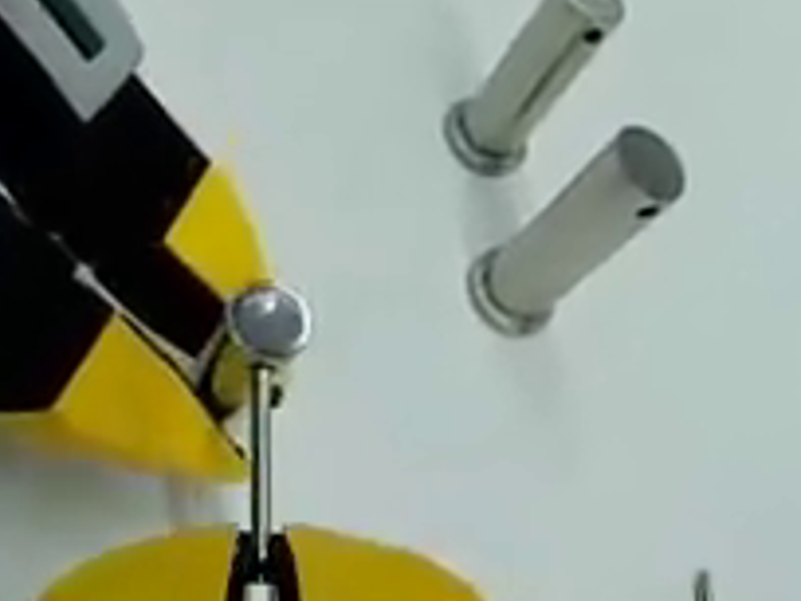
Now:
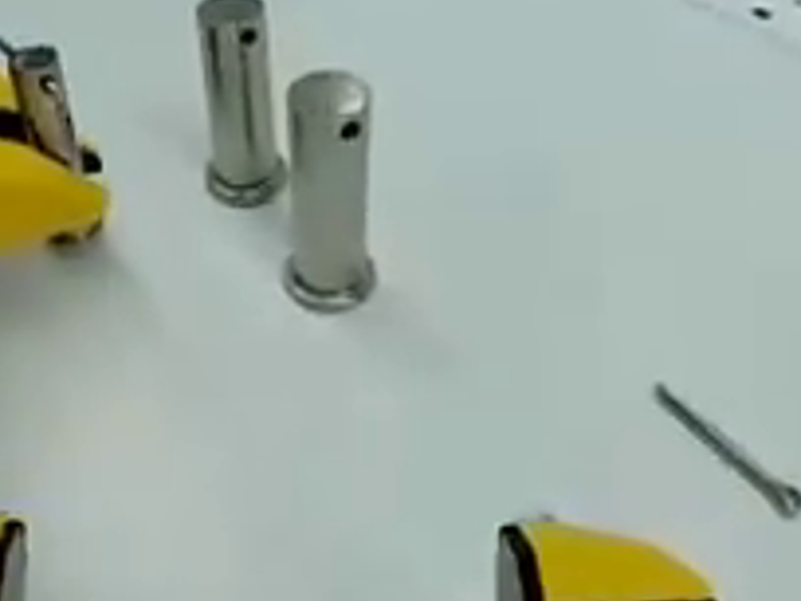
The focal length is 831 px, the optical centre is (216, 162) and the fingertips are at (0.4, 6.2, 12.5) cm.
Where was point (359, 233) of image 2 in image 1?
[572, 282]
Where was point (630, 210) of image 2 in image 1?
[768, 390]
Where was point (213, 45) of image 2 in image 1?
[556, 17]
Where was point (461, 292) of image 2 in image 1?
[608, 379]
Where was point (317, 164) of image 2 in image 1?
[590, 212]
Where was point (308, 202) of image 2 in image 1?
[552, 232]
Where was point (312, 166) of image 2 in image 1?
[584, 210]
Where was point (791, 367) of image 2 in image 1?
out of view
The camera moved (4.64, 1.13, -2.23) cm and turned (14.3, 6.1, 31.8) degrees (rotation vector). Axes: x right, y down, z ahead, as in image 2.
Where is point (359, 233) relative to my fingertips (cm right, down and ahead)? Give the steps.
In image 1: (572, 282)
Lens distortion: too large to triangulate
Depth by eye ≈ 21.3 cm
Right of the camera = (x - centre x) × depth / focal length = (359 - 216) × 21.3 / 831 = 3.7 cm
Down from the camera = (y - centre y) × depth / focal length = (233 - 162) × 21.3 / 831 = 1.8 cm
From the fingertips = (right, down, depth) - fingertips = (3.7, 1.8, 21.3) - (0.4, 6.2, 12.5) = (3.3, -4.4, 8.8) cm
Is that point where the fingertips would close? no
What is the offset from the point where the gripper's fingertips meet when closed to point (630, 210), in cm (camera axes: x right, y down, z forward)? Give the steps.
In image 1: (768, 390)
Lens distortion: too large to triangulate
Depth by eye ≈ 24.2 cm
Right of the camera ≈ 13.2 cm
Down from the camera ≈ 1.5 cm
From the fingertips = (right, down, depth) - fingertips = (13.2, 1.5, 24.2) - (0.4, 6.2, 12.5) = (12.8, -4.7, 11.7) cm
Is that point where the fingertips would close? no
